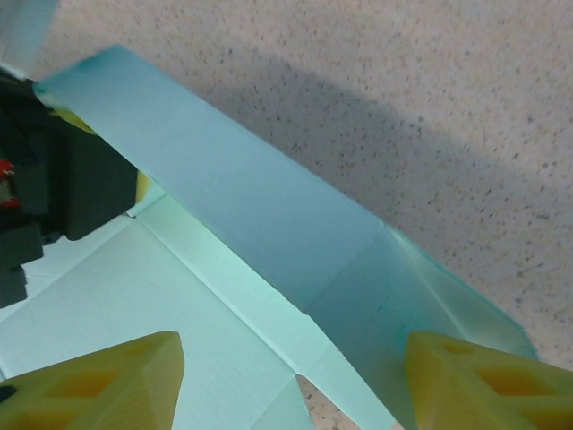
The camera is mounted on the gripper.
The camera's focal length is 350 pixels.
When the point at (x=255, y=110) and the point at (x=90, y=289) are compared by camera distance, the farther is the point at (x=255, y=110).
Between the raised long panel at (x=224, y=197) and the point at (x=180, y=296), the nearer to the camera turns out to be the raised long panel at (x=224, y=197).
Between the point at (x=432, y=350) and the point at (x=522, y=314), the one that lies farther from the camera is the point at (x=522, y=314).
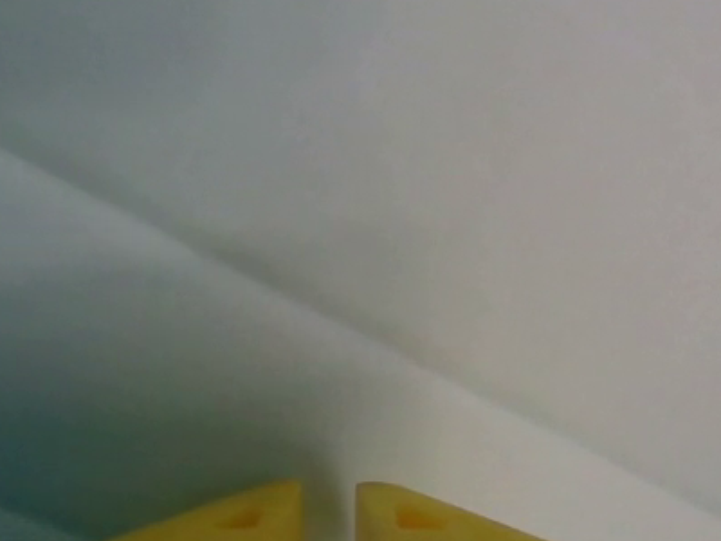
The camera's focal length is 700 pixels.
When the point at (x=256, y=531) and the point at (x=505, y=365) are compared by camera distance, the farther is the point at (x=505, y=365).
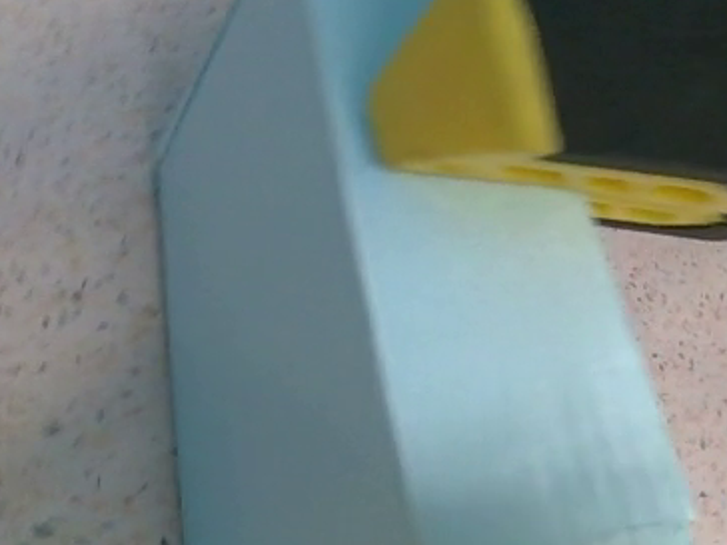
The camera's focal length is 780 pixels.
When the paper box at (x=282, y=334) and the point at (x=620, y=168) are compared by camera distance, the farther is the paper box at (x=282, y=334).
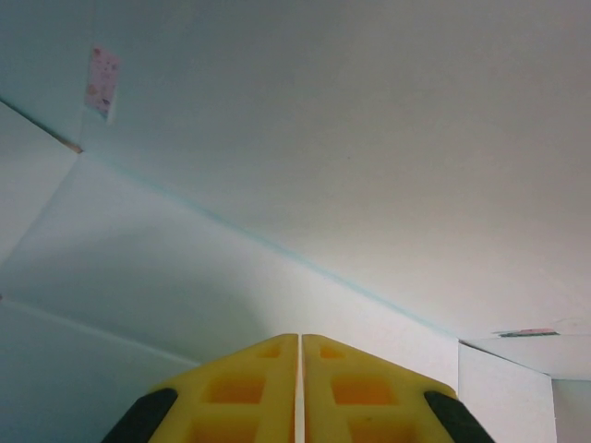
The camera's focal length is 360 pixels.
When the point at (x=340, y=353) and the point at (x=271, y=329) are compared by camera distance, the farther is the point at (x=271, y=329).
